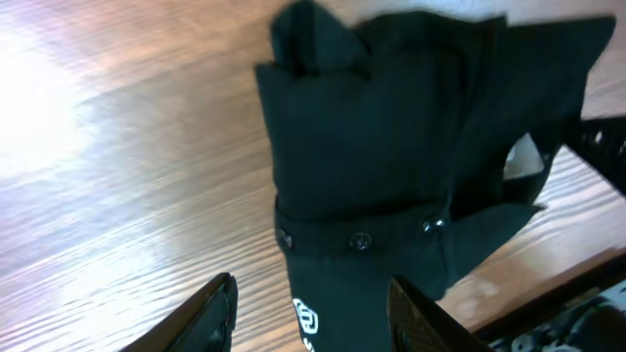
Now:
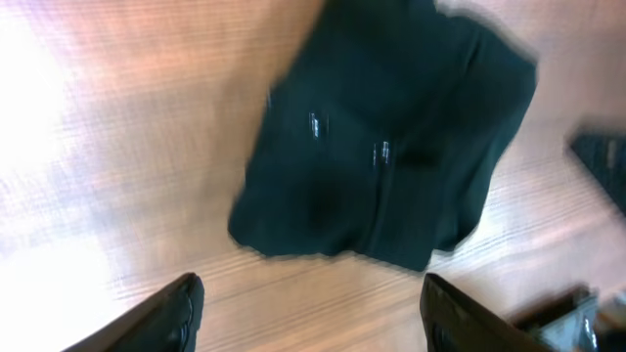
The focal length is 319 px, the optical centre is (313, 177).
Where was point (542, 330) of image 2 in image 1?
[602, 290]
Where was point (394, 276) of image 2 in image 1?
hidden
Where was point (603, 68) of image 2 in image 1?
out of view
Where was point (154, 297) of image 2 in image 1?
on the gripper
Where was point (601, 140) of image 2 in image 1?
moved
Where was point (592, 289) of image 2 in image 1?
out of view
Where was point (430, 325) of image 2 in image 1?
on the gripper
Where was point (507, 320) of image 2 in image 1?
[558, 281]
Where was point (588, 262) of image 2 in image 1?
out of view
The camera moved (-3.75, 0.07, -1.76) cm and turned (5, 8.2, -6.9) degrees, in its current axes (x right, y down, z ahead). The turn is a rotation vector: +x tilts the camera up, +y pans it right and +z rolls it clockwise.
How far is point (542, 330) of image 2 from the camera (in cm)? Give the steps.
Match in image 1: (602, 290)
Lens distortion: small
Without the rotation = (602, 290) rotated by (-5, -8.2, 6.9) degrees = (521, 338)
Disparity in x = 521 − 542 = -21 px
Pixels from centre = 521 − 313 = 208 px
Depth = (focal length × move right − pixels from centre × move ahead) / disparity = (319 × (-3.75) − 208 × (-1.76)) / (-21) = (-1196.25 − (-366.08)) / (-21) = -830.17 / (-21) = 39.5 cm
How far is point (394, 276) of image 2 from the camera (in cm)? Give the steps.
Match in image 1: hidden, so can't triangulate
Depth ≈ 30.5 cm
